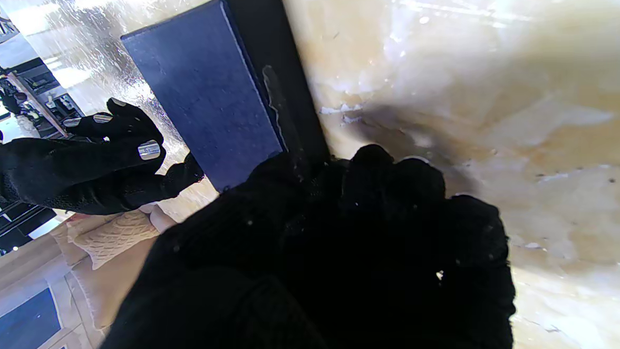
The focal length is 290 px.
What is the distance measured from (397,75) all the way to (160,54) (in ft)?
0.369

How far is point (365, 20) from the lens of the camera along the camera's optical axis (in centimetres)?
9.8

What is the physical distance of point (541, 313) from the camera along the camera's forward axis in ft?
0.404

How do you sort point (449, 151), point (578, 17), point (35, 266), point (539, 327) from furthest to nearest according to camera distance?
point (35, 266) → point (539, 327) → point (449, 151) → point (578, 17)

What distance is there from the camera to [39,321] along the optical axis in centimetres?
66.4

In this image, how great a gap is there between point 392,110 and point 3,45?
3.443m

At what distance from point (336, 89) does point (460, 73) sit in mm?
51

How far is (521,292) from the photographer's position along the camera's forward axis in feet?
0.405

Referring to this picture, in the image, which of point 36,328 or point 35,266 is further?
point 35,266

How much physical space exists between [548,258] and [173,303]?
0.126 m

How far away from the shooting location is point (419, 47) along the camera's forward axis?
0.091 meters

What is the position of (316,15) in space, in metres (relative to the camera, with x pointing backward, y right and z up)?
(-0.110, 0.003, 0.060)

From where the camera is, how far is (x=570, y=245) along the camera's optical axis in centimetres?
9.6

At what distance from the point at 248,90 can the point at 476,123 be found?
8.5 cm

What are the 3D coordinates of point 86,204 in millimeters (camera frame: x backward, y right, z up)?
(-228, -175, -23)

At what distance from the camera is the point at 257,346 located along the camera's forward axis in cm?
5.0

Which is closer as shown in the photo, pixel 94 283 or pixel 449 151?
pixel 449 151

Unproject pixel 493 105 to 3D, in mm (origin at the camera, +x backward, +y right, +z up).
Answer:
(-87, 56, 21)

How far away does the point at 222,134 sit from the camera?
0.491 feet

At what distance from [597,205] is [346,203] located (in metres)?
0.078

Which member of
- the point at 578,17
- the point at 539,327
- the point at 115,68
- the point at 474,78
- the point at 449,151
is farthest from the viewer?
the point at 115,68

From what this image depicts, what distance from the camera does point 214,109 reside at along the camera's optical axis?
14.1 cm

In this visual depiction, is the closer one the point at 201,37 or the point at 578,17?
the point at 578,17
